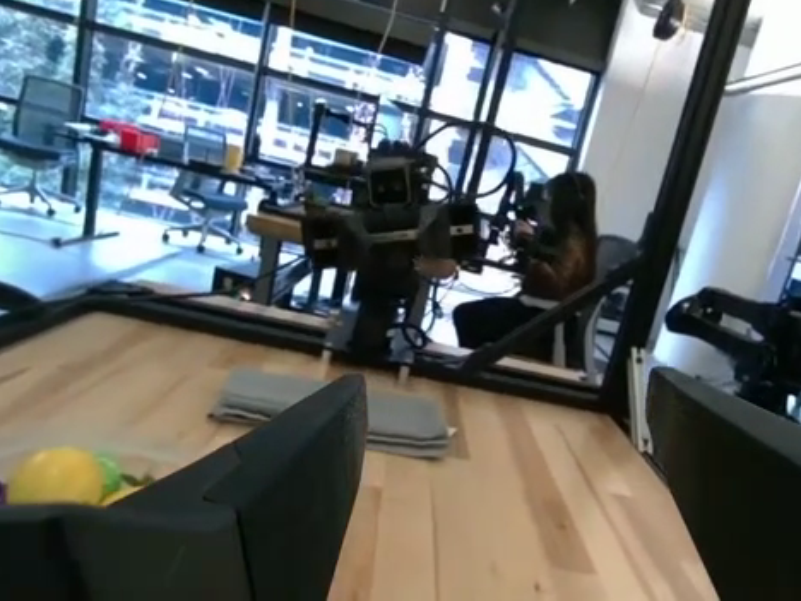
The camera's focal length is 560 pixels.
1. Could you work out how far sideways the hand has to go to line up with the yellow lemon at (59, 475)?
Left: 223 mm.
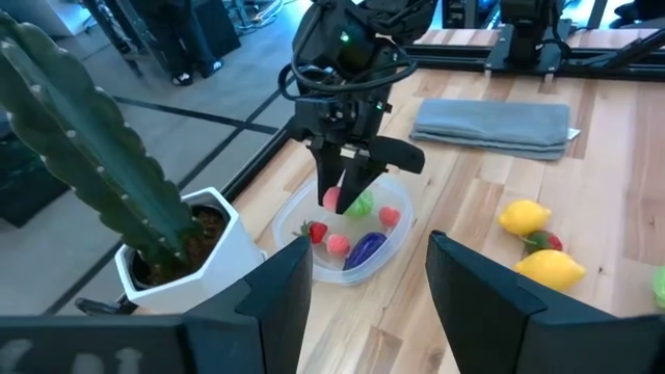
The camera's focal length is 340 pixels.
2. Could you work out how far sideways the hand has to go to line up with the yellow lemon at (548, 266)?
Right: 213 mm.
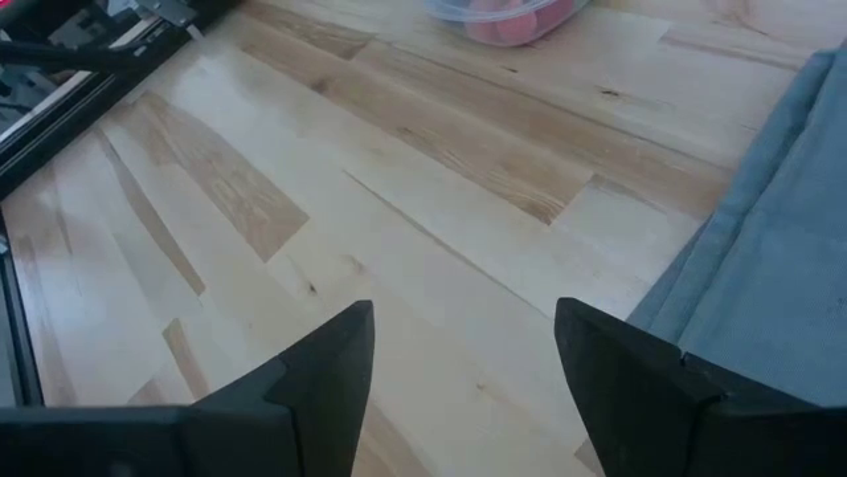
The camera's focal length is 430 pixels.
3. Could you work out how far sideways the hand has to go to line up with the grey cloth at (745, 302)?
Right: 128 mm.
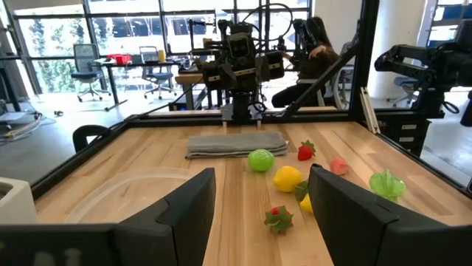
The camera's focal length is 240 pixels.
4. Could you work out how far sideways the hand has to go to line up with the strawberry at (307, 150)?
Right: 136 mm.
